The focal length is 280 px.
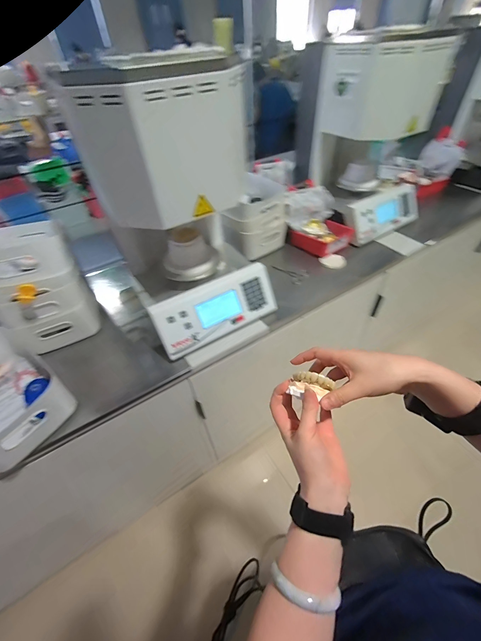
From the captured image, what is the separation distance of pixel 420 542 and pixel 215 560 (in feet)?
3.510

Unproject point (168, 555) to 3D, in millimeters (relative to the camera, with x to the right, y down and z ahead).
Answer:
(-294, 954, 1115)

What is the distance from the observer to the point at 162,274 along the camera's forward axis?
2.514ft

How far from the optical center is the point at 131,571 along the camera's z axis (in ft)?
3.578

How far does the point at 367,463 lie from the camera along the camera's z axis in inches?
51.95

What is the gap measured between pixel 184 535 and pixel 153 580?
0.595 ft

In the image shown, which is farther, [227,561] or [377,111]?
[227,561]

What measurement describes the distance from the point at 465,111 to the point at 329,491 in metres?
1.608

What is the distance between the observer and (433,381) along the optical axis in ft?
0.951

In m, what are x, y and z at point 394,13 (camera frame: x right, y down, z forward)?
(0.607, -1.214, 1.087)

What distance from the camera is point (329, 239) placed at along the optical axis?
0.980 metres

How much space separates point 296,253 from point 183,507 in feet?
3.739

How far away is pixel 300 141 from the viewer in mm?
1023

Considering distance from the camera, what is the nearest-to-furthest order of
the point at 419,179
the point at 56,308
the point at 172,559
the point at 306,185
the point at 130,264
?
the point at 56,308 < the point at 130,264 < the point at 306,185 < the point at 172,559 < the point at 419,179

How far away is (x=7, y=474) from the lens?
22.64 inches

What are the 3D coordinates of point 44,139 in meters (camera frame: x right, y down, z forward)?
(-1.377, -1.275, 1.937)

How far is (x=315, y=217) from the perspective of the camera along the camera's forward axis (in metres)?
1.019

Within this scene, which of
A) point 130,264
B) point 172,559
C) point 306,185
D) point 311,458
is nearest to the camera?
point 311,458

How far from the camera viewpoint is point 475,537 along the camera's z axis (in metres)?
1.083

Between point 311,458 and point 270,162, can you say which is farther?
point 270,162

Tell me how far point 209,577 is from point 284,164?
1695mm

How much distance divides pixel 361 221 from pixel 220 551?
1.425 metres

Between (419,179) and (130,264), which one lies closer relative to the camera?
(130,264)
